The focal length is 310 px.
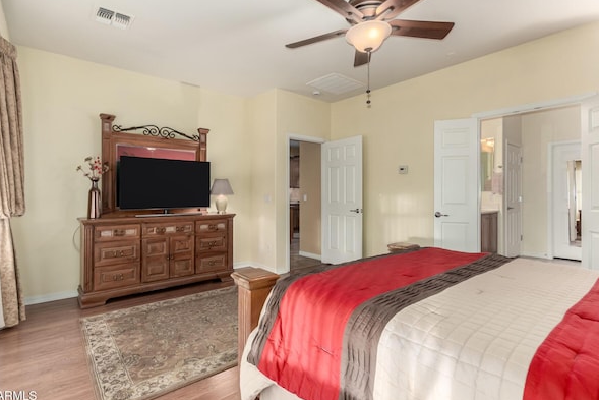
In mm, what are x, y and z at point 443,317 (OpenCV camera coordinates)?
(509, 413, 1109)

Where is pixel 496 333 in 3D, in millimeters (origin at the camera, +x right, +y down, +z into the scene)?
(619, 418, 991)

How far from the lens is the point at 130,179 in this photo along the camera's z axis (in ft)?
11.7

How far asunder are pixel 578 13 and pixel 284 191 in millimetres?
3543

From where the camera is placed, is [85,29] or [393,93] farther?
[393,93]

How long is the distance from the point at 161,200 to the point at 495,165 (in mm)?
5449

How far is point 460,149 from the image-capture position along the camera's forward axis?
3747mm

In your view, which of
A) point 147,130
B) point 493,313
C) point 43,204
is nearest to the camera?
point 493,313

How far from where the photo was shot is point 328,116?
5251mm

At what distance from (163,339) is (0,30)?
2923 millimetres

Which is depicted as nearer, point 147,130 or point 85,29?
point 85,29

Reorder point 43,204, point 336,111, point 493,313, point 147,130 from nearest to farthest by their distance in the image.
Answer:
point 493,313 < point 43,204 < point 147,130 < point 336,111

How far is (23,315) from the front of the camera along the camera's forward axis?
276cm

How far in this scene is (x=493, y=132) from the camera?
5.38 metres

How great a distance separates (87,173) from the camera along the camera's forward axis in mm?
3536

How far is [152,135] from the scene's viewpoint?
155 inches

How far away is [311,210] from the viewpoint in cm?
590

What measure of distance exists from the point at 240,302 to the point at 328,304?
0.56 m

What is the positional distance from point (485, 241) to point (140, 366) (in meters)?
4.81

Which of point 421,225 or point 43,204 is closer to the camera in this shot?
point 43,204

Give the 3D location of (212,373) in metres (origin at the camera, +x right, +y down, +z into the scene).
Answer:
(-0.59, 1.17, 2.07)

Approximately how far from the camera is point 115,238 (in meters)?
3.26

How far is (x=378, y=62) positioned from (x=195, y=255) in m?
3.24
